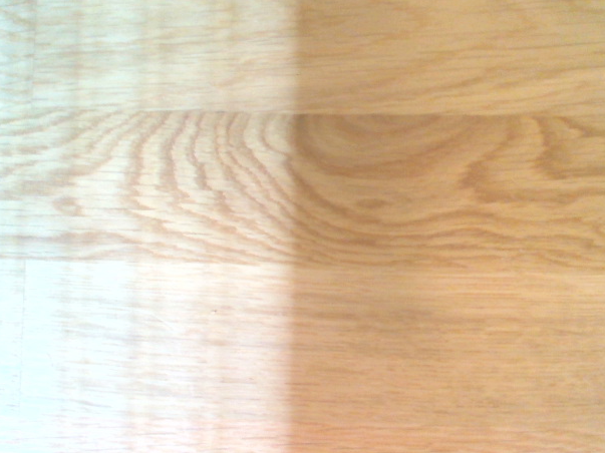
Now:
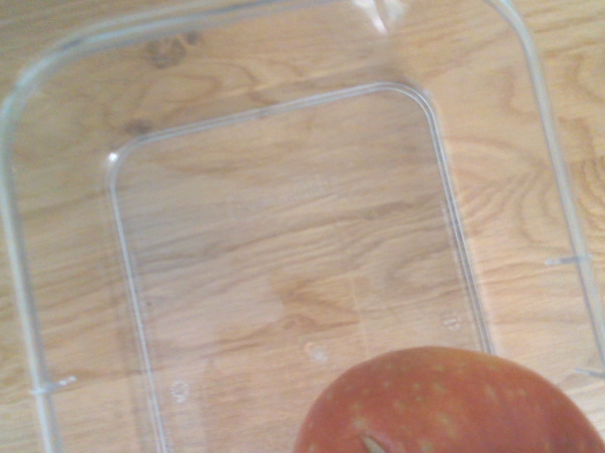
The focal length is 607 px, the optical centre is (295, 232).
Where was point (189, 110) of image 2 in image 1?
out of view
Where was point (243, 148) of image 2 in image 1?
out of view
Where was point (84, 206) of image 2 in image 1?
out of view
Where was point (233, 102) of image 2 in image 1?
out of view
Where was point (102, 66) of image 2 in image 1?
out of view
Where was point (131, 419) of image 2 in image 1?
out of view
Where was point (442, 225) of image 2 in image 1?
out of view
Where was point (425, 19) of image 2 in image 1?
out of view
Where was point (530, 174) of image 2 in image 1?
out of view
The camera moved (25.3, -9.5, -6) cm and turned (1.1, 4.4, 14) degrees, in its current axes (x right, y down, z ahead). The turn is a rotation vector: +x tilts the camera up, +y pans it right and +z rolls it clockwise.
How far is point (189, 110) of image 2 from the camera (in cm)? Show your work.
Same point in image 1: out of view, so can't triangulate
Depth by eye ≈ 30.2 cm
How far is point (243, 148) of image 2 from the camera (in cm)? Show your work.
Same point in image 1: out of view, so can't triangulate
Depth by eye ≈ 30.0 cm
